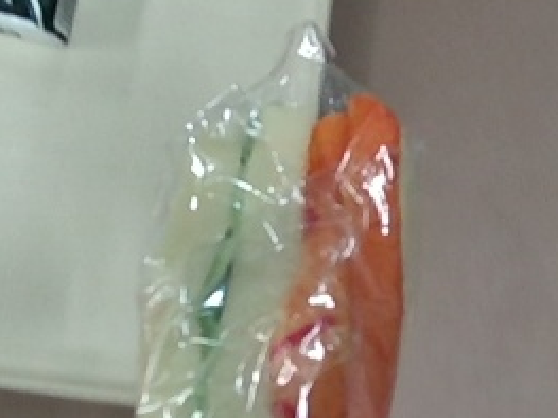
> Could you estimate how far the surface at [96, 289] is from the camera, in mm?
380 mm
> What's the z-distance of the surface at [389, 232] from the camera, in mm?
146 mm
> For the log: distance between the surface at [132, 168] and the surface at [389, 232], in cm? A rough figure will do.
25 cm
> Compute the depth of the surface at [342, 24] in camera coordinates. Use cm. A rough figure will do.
37 cm
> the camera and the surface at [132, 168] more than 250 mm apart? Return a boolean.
true
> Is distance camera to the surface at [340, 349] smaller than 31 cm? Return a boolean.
true
